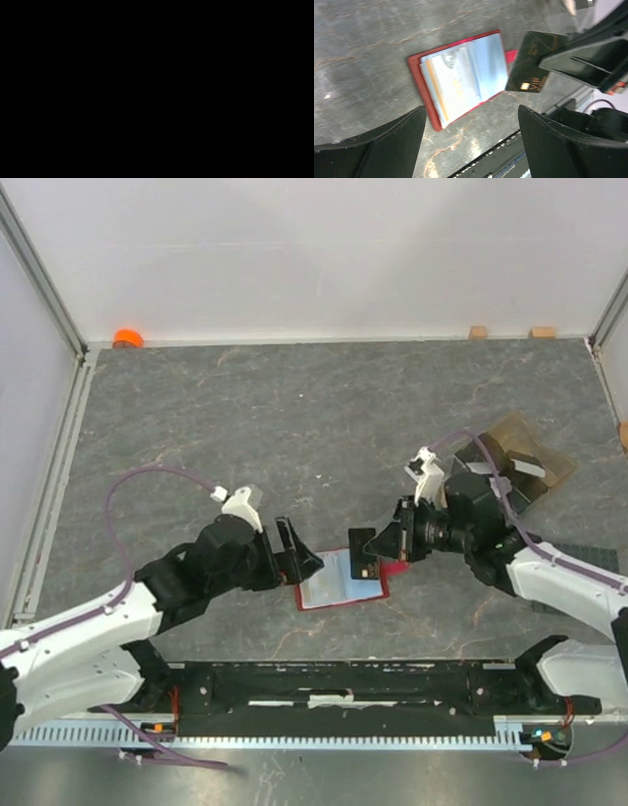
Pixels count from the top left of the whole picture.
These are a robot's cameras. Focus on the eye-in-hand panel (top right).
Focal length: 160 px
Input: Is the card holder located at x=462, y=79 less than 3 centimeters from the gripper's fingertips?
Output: no
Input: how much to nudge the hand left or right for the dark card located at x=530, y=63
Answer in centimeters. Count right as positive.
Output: 7.2
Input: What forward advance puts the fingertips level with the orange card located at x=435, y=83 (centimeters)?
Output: 5.1
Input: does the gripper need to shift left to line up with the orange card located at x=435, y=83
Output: yes
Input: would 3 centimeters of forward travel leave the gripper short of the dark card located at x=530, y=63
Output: yes
